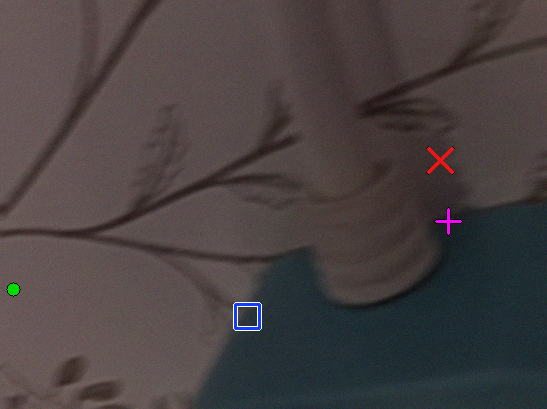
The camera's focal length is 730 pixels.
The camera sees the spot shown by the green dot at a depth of 12.4 cm.
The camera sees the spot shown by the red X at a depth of 8.4 cm.
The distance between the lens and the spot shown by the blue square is 8.6 cm.
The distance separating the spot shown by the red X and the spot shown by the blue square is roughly 3.0 cm.
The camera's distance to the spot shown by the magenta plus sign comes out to 8.6 cm.
